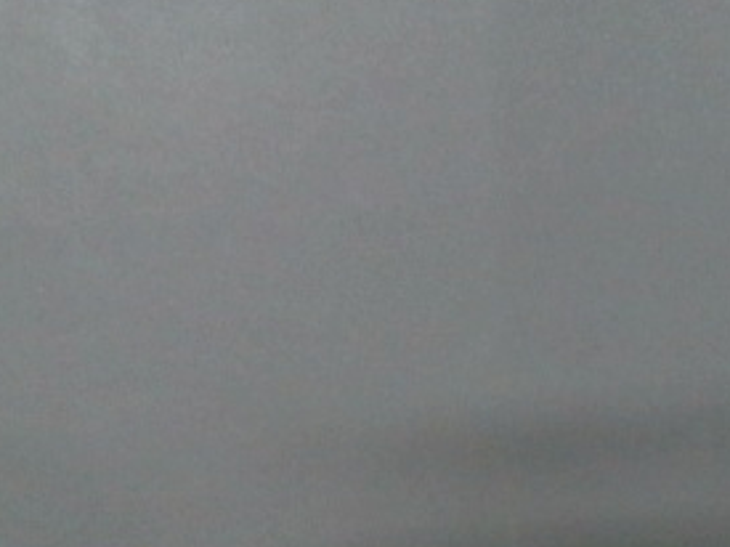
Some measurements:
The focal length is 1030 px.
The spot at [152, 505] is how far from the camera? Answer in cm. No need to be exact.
The spot at [152, 505] sits about 56 cm away.
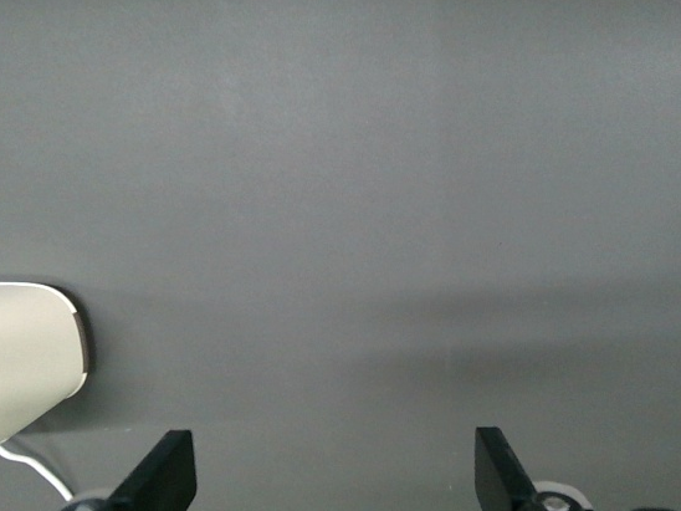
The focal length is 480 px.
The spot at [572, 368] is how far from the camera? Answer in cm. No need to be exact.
The spot at [572, 368] sits about 52 cm away.
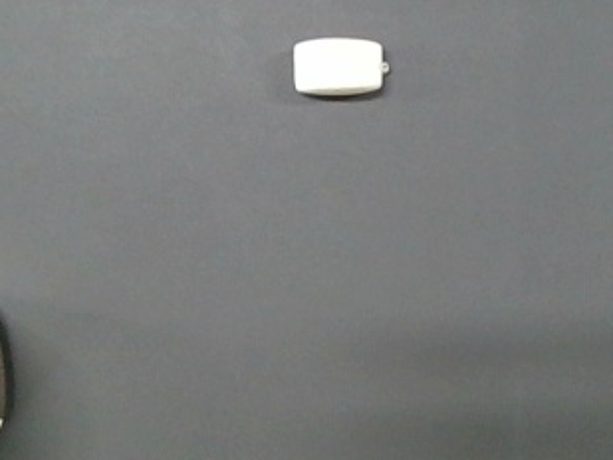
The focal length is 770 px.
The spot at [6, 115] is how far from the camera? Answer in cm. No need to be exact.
The spot at [6, 115] sits about 59 cm away.
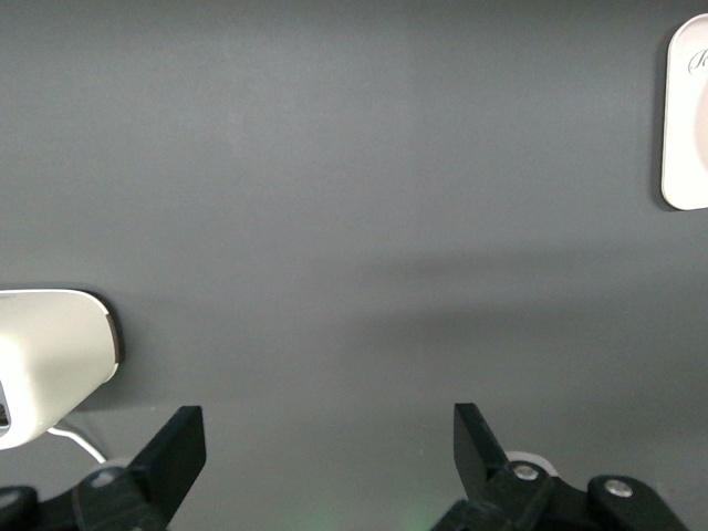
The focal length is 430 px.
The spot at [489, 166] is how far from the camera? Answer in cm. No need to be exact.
The spot at [489, 166] sits about 52 cm away.
